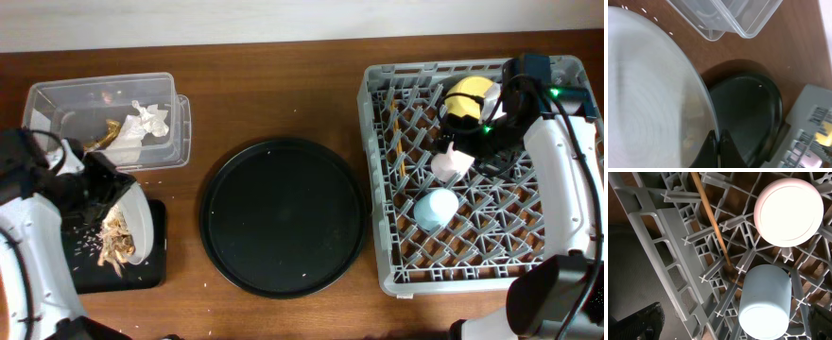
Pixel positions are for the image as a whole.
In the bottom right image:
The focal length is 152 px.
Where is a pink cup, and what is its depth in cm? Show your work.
Location: (788, 211)
Opposite edges: (753, 212), (823, 212)
Apparent size = 823 - 753 = 70 px
Actual size ≈ 5.7 cm
Distance = focal length · actual size / apparent size = 152 · 5.7 / 70 = 12.4 cm
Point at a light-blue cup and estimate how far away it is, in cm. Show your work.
Location: (764, 300)
Opposite edges: (740, 299), (790, 304)
Apparent size = √((790 - 740)² + (304 - 299)²) = 50 px
Actual size ≈ 6.0 cm
Distance = focal length · actual size / apparent size = 152 · 6.0 / 50 = 18.2 cm
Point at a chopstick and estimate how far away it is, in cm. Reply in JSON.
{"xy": [711, 218], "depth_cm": 23.2}
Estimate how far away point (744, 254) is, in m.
0.24
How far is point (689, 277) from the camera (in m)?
0.24
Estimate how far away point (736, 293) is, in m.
0.29
